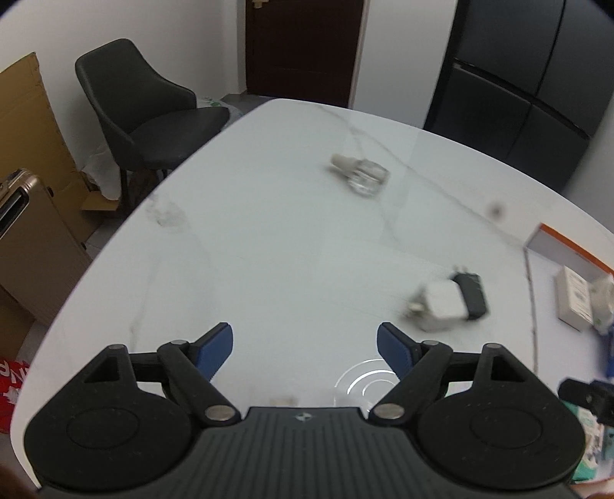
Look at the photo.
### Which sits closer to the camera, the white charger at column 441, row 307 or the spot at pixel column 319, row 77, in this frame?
The white charger at column 441, row 307, it seems.

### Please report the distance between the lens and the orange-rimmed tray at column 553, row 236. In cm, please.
About 26.6 cm from the camera.

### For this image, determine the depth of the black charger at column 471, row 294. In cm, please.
It's 24.3 cm away.

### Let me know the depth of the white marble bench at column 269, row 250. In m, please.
0.280 m, roughly.

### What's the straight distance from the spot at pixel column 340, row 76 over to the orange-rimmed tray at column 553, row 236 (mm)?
Somewhere around 1973 mm.

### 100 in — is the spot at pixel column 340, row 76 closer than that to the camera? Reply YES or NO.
YES

